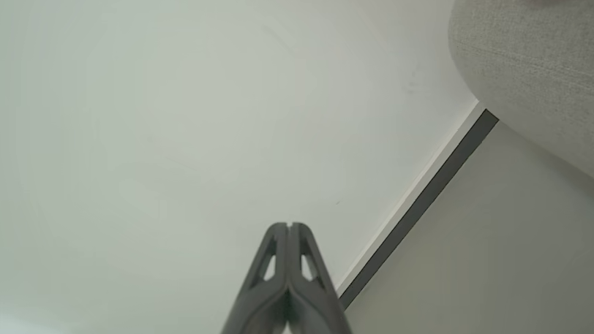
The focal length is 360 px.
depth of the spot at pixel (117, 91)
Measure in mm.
654
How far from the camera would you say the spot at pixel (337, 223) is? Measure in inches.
32.3
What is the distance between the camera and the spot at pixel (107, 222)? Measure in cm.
76.9
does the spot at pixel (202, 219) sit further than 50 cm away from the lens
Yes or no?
yes
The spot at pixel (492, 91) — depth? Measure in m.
0.361
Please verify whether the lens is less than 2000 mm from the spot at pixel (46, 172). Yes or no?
yes
